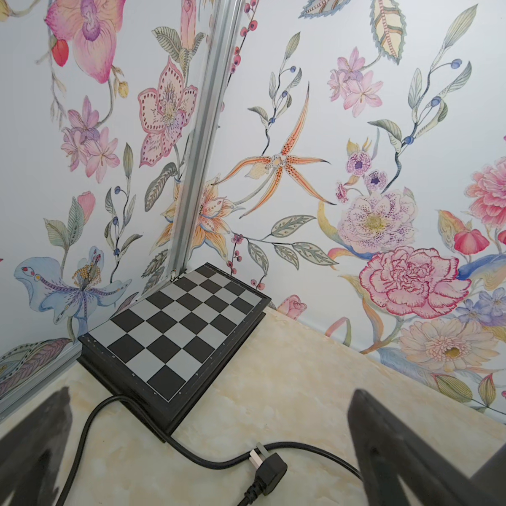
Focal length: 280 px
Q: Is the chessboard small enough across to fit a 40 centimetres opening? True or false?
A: true
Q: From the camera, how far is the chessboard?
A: approx. 37.4 centimetres
